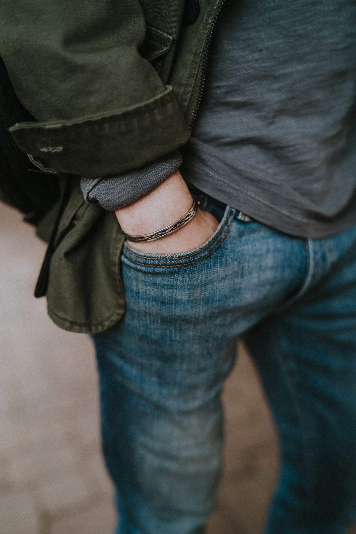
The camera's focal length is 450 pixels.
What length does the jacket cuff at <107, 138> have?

145 millimetres.

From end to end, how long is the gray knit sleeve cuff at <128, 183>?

93 millimetres.

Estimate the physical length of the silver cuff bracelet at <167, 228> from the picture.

65 millimetres.

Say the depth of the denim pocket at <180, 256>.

422 millimetres.

